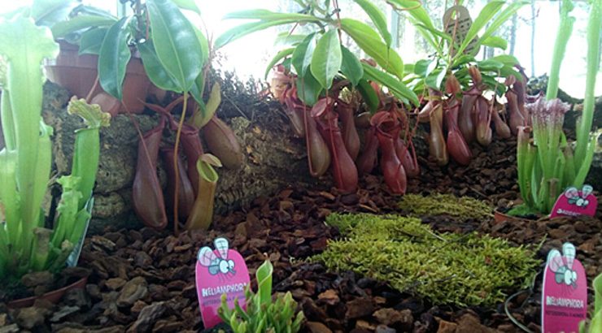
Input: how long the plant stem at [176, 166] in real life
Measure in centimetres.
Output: 19.8 cm
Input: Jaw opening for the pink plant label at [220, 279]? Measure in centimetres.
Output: 4.8 cm
